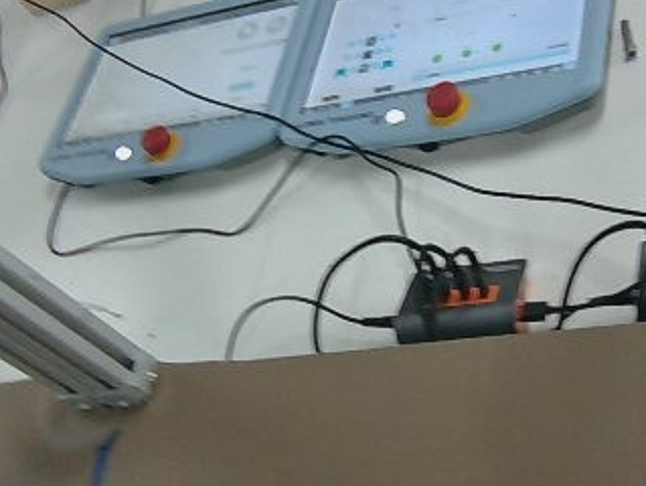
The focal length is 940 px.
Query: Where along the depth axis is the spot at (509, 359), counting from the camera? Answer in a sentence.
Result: The z-distance from the camera to the spot at (509, 359) is 53.3 cm.
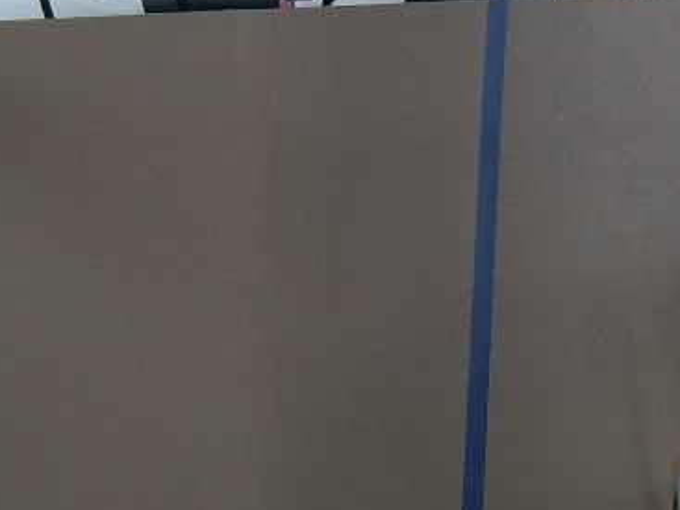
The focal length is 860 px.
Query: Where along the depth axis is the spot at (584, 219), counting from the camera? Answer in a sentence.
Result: The z-distance from the camera to the spot at (584, 219) is 40.0 cm.
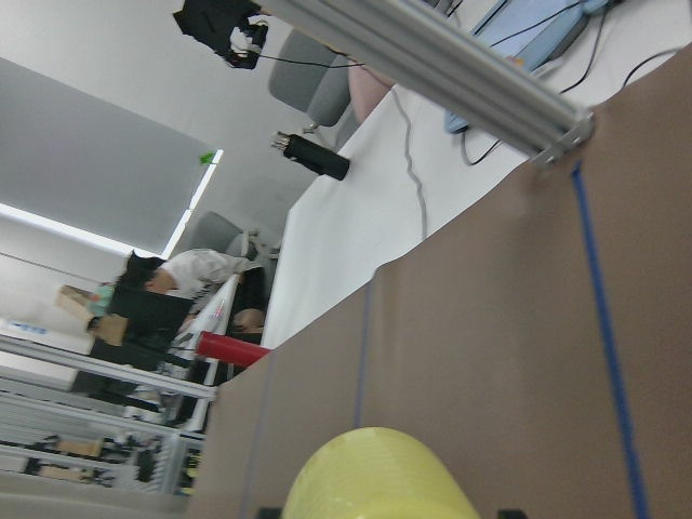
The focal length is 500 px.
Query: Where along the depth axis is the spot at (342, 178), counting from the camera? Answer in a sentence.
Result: The z-distance from the camera to the spot at (342, 178) is 143.5 cm.
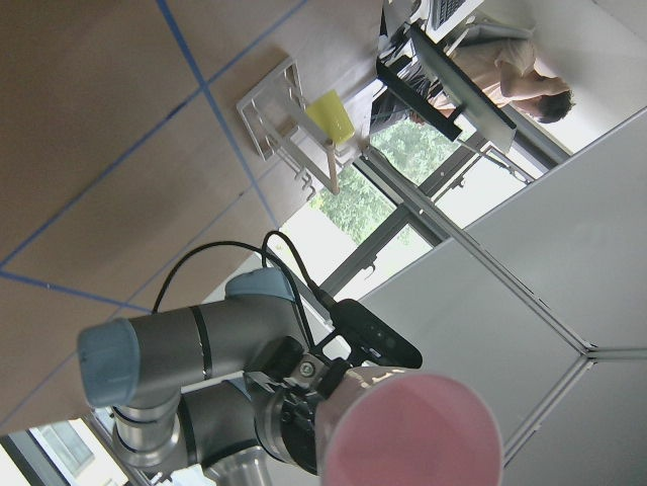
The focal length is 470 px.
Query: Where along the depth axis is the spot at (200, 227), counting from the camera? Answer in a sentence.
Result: The z-distance from the camera to the spot at (200, 227) is 105.7 cm.
